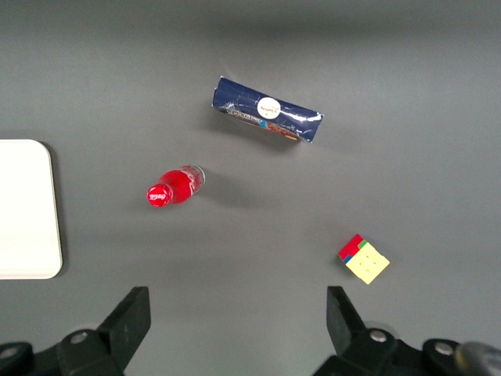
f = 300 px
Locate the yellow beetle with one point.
No yellow beetle in view, so I can't say.
